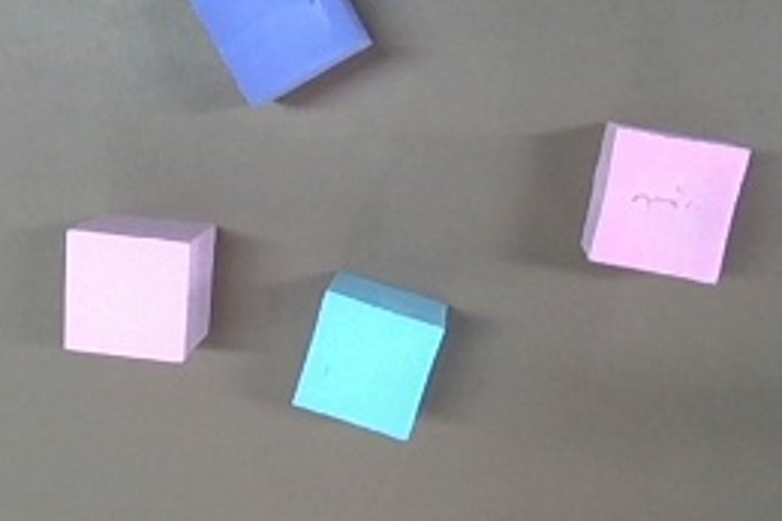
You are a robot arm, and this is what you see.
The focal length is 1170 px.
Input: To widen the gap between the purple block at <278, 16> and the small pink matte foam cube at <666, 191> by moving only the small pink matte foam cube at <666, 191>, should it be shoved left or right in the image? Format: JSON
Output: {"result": "right"}
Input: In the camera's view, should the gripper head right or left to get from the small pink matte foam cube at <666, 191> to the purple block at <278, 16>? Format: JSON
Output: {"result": "left"}
